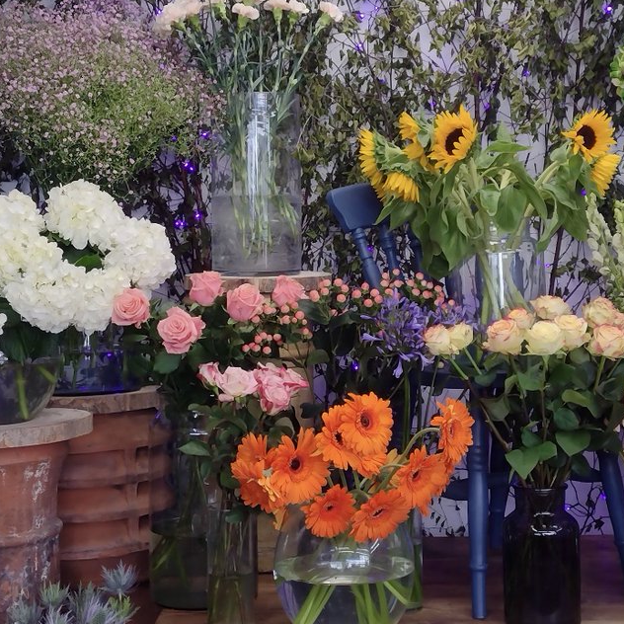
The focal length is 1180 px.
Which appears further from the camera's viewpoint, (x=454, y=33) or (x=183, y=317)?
(x=454, y=33)

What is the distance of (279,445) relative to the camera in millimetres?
1924

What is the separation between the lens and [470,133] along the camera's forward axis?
2.17 metres

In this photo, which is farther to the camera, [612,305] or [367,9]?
[367,9]

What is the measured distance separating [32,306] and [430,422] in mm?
685

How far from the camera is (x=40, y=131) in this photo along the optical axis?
7.80 ft

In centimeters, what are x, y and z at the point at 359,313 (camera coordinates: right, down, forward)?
(9, 0, 215)

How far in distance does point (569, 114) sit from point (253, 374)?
4.30 ft

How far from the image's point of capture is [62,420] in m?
2.05

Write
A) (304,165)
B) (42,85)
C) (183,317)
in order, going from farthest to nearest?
(304,165)
(42,85)
(183,317)

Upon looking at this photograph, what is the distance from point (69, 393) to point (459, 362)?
0.77 m

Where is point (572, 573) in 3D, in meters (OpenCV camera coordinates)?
(0.44, 0.45, 2.07)

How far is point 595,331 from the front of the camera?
6.60ft

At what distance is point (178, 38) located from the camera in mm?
2619

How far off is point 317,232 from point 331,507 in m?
1.08

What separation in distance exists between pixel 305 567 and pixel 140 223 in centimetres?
65

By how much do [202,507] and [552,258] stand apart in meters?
1.16

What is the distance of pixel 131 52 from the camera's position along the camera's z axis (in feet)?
8.01

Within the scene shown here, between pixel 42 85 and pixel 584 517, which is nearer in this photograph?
pixel 42 85

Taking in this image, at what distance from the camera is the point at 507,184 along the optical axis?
2.26 metres

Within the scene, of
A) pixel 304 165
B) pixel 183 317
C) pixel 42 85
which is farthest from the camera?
pixel 304 165

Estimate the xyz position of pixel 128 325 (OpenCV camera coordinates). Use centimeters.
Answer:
(-33, 2, 214)

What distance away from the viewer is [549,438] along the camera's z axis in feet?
6.73
